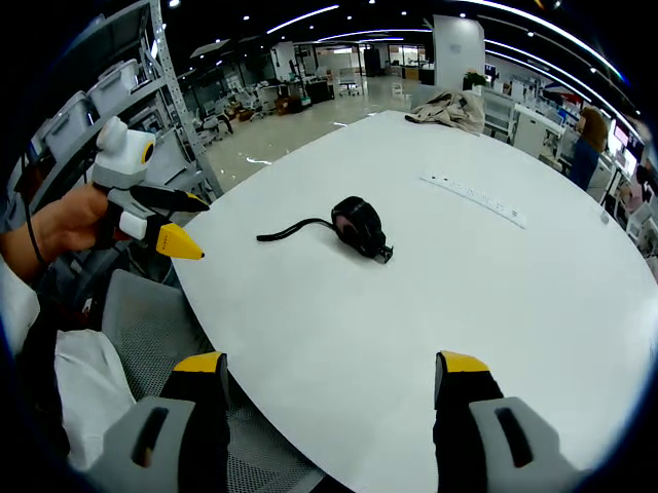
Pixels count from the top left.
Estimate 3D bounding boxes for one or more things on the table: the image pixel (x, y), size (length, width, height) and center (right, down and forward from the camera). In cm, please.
- black tape measure: [355, 221]; [22.3, 5.8, 8.4]; [-0.8, -2.5, 36.1] cm

